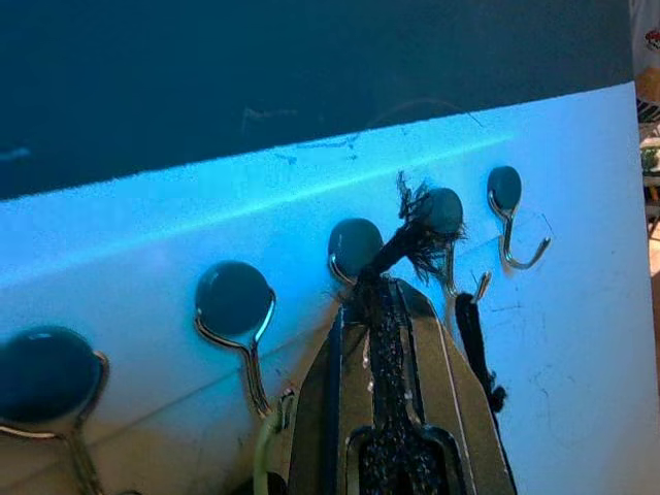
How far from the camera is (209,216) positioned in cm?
10.3

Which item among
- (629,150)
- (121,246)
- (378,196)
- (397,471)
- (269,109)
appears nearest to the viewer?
(397,471)

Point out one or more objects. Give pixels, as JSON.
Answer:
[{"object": "frayed black cord", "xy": [411, 232]}]

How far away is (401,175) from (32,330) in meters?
0.108

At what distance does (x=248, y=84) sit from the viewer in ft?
0.359

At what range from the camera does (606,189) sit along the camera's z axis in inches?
9.12

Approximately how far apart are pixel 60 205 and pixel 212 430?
62 millimetres

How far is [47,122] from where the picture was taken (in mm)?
84

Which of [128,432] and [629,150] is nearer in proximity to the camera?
[128,432]

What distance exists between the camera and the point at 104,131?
9.0 cm

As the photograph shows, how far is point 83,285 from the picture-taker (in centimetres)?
8.7

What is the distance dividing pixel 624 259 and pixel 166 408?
261 mm

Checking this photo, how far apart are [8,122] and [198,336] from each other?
0.058 metres

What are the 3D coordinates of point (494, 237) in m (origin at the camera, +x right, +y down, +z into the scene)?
(0.065, -0.004, 0.169)

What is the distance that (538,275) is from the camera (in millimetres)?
189

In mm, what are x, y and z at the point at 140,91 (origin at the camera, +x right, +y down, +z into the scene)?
(-44, -35, 94)

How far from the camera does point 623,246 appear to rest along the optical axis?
24.5cm

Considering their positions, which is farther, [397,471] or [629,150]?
[629,150]
